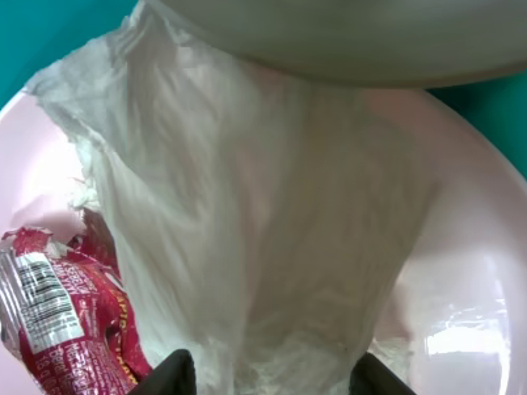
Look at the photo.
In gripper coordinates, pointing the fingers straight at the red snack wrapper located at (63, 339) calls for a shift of 6.9 cm left and 2.3 cm down.
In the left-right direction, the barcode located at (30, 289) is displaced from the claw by 7.8 cm left.
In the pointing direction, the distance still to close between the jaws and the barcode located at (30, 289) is 4.3 cm.
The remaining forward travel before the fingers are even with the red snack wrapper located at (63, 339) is 3.9 cm.
